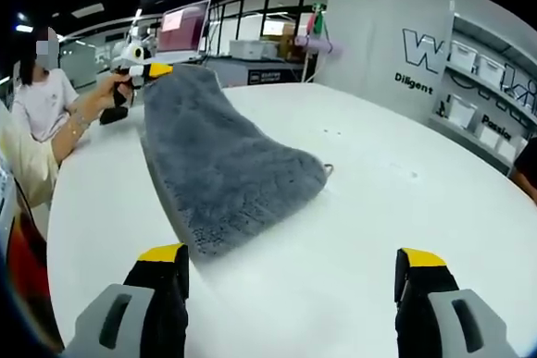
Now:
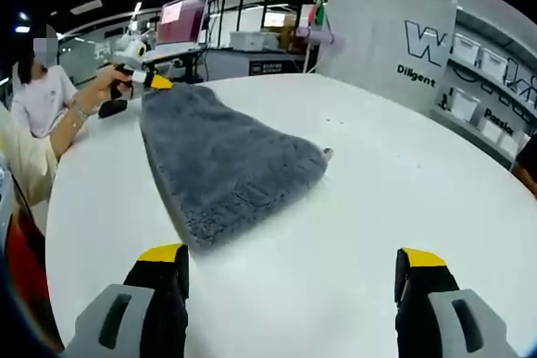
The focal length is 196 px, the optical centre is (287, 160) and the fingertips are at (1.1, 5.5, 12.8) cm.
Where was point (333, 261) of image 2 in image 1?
[333, 272]
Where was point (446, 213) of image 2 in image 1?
[444, 221]
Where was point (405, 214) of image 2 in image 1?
[404, 224]
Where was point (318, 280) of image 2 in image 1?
[318, 291]
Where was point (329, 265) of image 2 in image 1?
[328, 277]
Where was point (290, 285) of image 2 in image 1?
[290, 296]
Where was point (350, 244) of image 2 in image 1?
[349, 256]
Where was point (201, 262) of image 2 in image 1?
[205, 275]
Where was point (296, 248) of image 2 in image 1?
[297, 261]
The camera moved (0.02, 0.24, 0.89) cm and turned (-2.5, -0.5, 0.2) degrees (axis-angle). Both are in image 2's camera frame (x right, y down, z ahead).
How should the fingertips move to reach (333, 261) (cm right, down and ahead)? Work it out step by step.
In image 1: (333, 272)
Lens distortion: too large to triangulate
Estimated depth ≈ 16.5 cm
Right of the camera ≈ 4.4 cm
Down from the camera ≈ 9.6 cm
From the fingertips = (right, down, depth) - fingertips = (4.4, 9.6, 16.5) - (1.1, 5.5, 12.8) = (3.3, 4.1, 3.7) cm
Between the fingers? no
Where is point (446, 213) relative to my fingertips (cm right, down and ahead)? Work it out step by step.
In image 1: (444, 221)
Lens distortion: too large to triangulate
Estimated depth ≈ 22.9 cm
Right of the camera ≈ 25.5 cm
Down from the camera ≈ 8.5 cm
From the fingertips = (right, down, depth) - fingertips = (25.5, 8.5, 22.9) - (1.1, 5.5, 12.8) = (24.4, 3.0, 10.1) cm
Between the fingers? no
